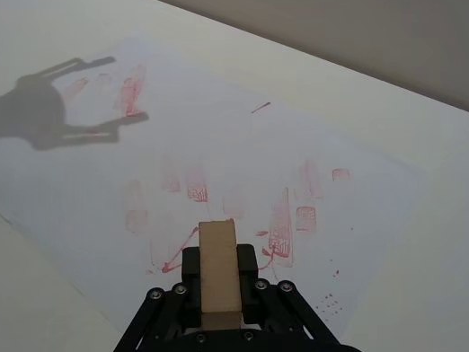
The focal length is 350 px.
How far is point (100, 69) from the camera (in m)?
0.314
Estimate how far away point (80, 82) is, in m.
0.302
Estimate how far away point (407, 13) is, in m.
0.311
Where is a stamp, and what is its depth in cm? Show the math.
Position in the image: (218, 269)
Opposite edges: (199, 275), (239, 274)
Size in the image = sqrt((239 - 199)^2 + (275 - 274)^2) = 40 px
Physical size ≈ 1.7 cm
Depth = focal length * physical size / size in the image = 350 * 1.7 / 40 = 14.9 cm
